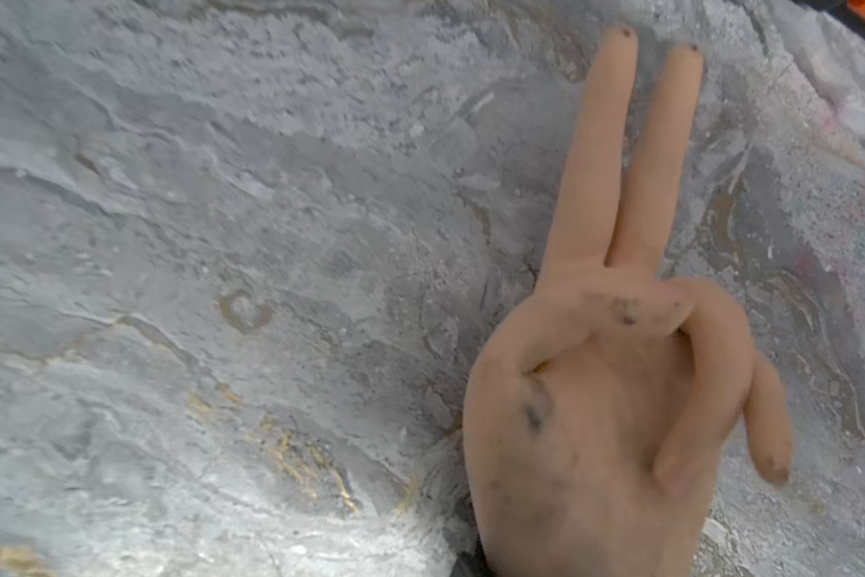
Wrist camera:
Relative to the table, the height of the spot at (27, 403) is 0.0 cm.
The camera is 17.0 cm above the table.
